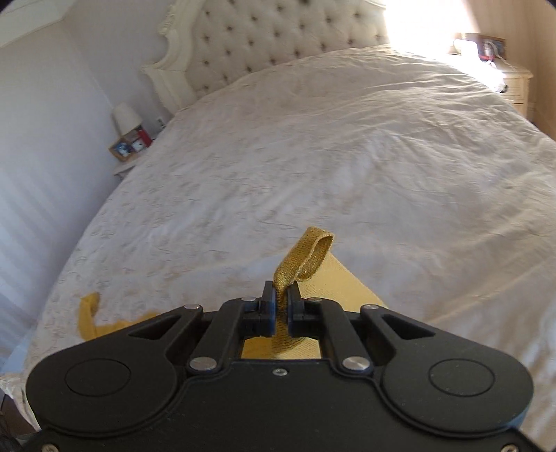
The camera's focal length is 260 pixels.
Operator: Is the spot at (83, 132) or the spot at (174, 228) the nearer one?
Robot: The spot at (174, 228)
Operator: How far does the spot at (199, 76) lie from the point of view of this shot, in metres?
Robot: 1.440 metres
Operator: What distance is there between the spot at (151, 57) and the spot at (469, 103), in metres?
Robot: 1.896 metres
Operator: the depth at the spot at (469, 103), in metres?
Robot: 0.600 metres
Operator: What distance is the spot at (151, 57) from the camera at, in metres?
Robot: 1.364 metres
